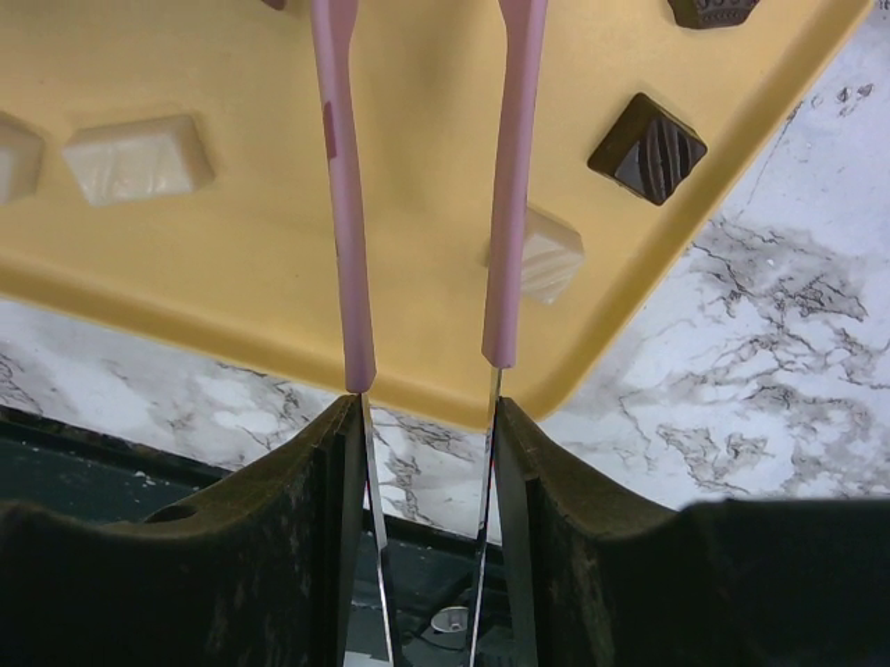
Input: Swinging the camera right or left: which one points it more away from the yellow tray at column 220, row 271?
Output: right
Input: If I tell the robot to shift its gripper rightward in the camera frame, will that help it reach the block at column 141, row 160?
Output: no
